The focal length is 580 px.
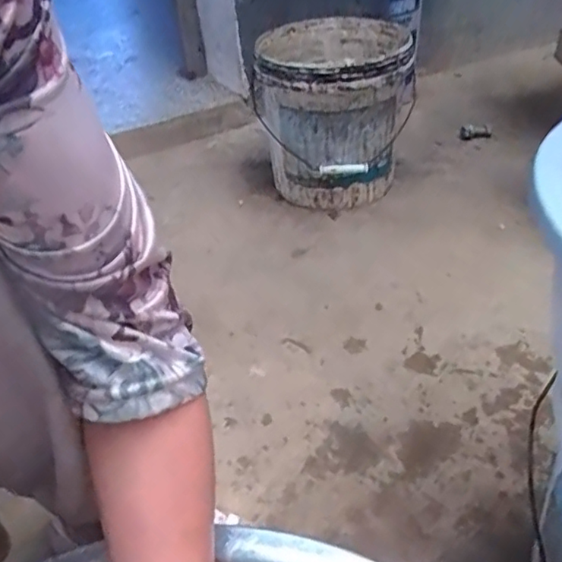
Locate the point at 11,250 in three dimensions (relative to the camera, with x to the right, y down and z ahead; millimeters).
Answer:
(-117, -13, 250)

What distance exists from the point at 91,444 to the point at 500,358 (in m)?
0.54

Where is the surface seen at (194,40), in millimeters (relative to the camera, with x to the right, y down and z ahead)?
(-197, -546, 1317)

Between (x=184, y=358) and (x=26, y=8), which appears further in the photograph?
(x=184, y=358)

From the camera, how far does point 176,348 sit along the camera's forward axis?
0.31 metres

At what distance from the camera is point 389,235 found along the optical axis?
36.85 inches

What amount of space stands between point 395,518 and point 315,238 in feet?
1.62

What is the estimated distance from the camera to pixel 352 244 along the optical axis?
0.93 meters

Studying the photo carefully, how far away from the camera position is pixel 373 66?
81.9 cm

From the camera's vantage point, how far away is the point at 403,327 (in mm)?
758

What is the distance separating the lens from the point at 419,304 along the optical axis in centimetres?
79.6

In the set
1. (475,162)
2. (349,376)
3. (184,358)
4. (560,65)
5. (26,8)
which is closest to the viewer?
(26,8)

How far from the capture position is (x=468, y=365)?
0.70 meters

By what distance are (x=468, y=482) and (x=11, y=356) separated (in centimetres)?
48.7

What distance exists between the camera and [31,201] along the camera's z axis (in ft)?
0.76

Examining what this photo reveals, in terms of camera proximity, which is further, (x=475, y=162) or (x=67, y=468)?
(x=475, y=162)

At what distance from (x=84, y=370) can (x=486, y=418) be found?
1.619ft

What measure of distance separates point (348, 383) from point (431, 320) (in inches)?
6.68

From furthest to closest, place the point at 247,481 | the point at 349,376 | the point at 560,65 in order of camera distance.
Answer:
the point at 560,65 > the point at 349,376 > the point at 247,481

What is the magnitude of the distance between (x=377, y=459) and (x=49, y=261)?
443 mm

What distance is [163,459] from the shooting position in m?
0.31

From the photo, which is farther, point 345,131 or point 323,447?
point 345,131

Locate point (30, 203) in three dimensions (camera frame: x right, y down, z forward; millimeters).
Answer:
(-101, -31, 233)
